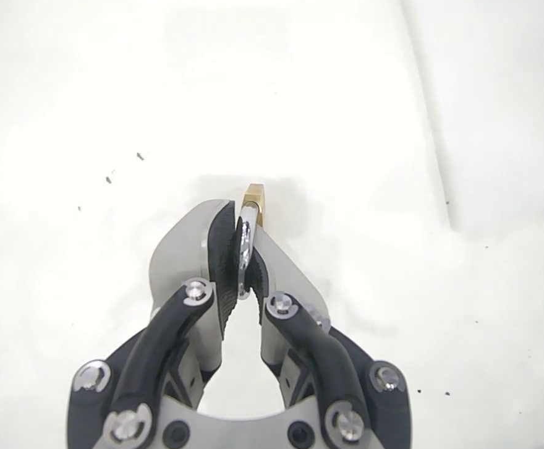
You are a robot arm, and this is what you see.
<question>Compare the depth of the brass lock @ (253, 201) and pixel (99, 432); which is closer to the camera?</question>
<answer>pixel (99, 432)</answer>
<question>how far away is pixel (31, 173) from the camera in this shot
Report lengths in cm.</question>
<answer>16.1 centimeters</answer>
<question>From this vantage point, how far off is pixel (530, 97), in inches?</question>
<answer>6.6 inches</answer>
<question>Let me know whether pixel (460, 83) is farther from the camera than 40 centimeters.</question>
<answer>no</answer>
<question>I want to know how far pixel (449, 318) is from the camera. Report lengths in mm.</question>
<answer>192 millimeters</answer>
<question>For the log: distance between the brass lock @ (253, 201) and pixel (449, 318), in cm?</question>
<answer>15.0 centimeters</answer>
